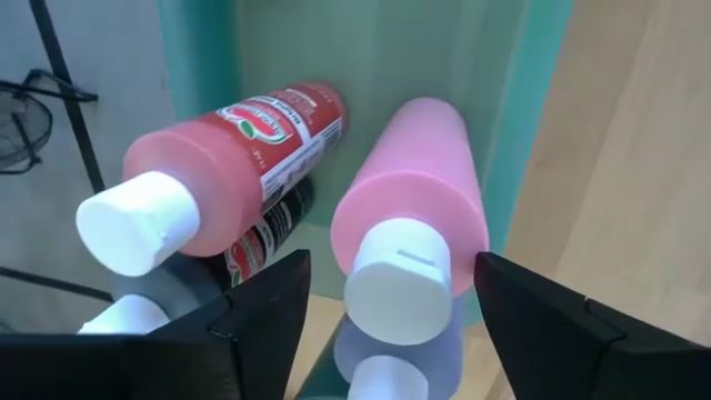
Query: From where this photo was taken, how far away is the red-pink bottle at column 228, row 145? Give it in centimetres. Return JSON.
Result: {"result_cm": 12.8}
Query: Pick the farther one: the spot at column 308, row 286 or the spot at column 423, row 133. Return JSON.
Result: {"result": "spot at column 423, row 133"}
Query: Pick the nearer of the spot at column 37, row 186 and the pale pink bottle at column 411, row 222. Return JSON.
Result: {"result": "pale pink bottle at column 411, row 222"}
Query: The spot at column 36, row 207 and the spot at column 570, row 332: which of them is farther from the lens? Return JSON.
Result: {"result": "spot at column 36, row 207"}
Query: what's the real distance the pale pink bottle at column 411, row 222 to the spot at column 308, row 286
Give it in centimetres. Return JSON.
Result: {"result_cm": 3.4}
Query: What is the distance between the red-pink bottle at column 228, row 145 and the spot at column 37, row 186, measured point to point? Give it in centimetres. Return JSON.
Result: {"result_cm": 206.7}
Query: what depth is the spot at column 680, row 77 at
Give it in centimetres. Return JSON.
Result: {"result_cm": 18.5}
